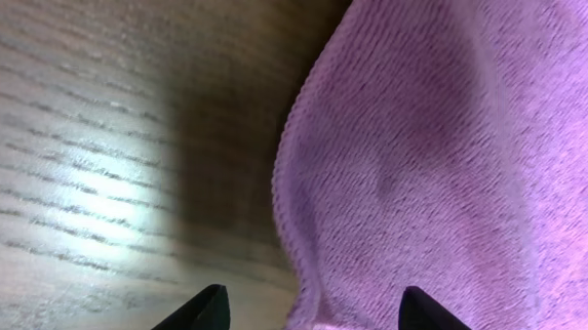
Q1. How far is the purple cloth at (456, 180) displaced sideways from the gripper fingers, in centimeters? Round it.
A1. Right 6 centimeters

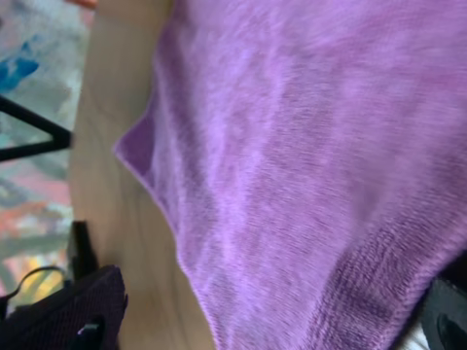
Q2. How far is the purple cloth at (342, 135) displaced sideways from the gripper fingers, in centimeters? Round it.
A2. Right 3 centimeters

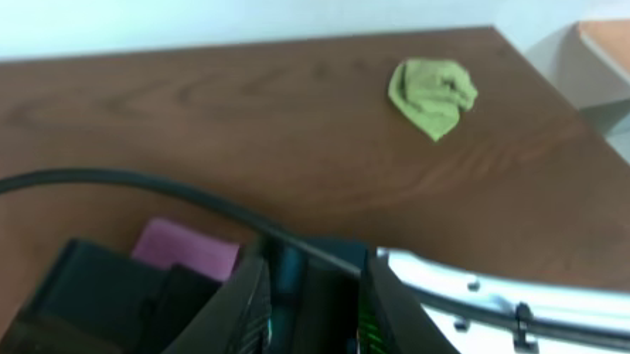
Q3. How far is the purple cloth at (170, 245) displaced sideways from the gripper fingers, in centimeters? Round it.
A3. Left 15 centimeters

